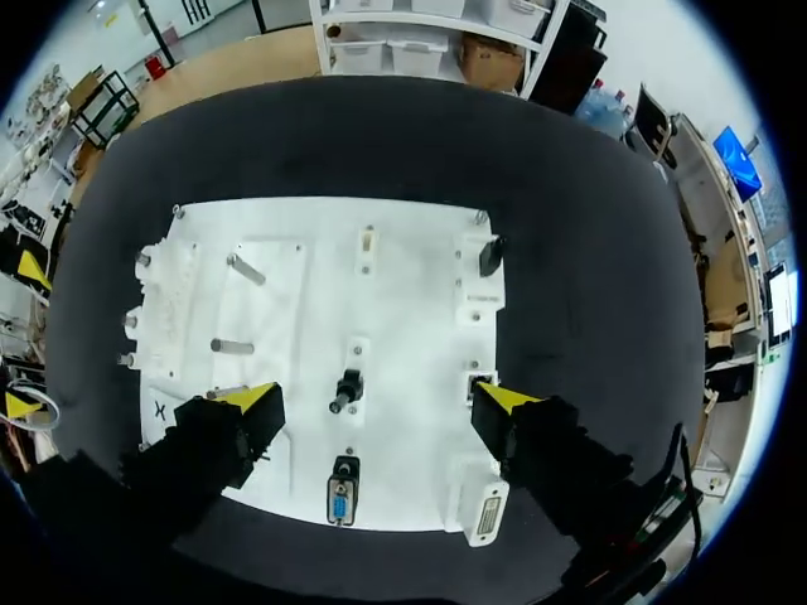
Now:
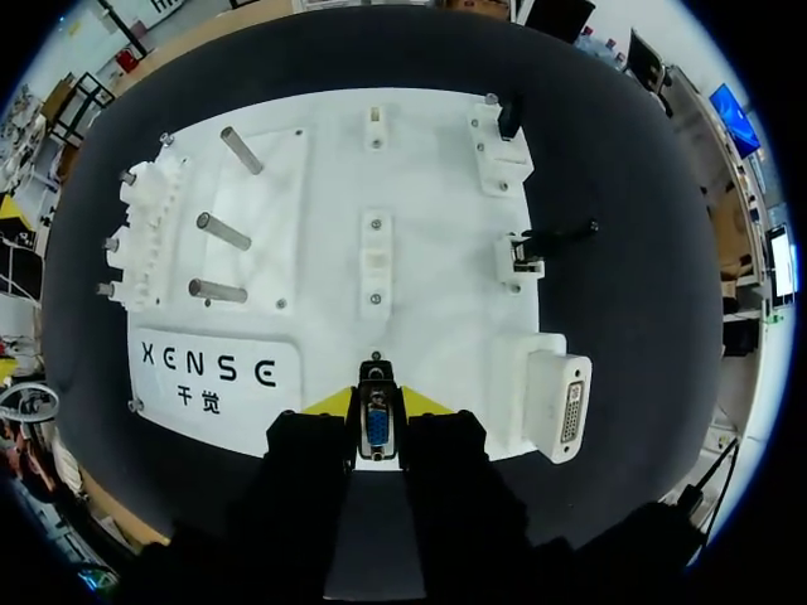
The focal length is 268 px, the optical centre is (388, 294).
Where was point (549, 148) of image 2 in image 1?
[530, 263]
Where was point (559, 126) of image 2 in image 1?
[546, 235]
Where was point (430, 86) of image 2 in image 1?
[424, 196]
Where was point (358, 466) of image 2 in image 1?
[325, 524]
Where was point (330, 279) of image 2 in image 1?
[318, 389]
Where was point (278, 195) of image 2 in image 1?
[278, 309]
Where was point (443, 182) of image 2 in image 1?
[420, 311]
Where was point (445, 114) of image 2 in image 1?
[433, 234]
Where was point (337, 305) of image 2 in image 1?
[322, 410]
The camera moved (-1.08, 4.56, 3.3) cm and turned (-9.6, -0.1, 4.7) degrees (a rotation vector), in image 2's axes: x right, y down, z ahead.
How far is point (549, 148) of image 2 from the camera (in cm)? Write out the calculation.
Same point in image 1: (530, 263)
Lens distortion: too large to triangulate
Depth: about 15.5 cm
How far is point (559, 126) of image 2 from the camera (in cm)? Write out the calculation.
Same point in image 1: (546, 235)
Lens distortion: too large to triangulate
Depth: about 15.8 cm
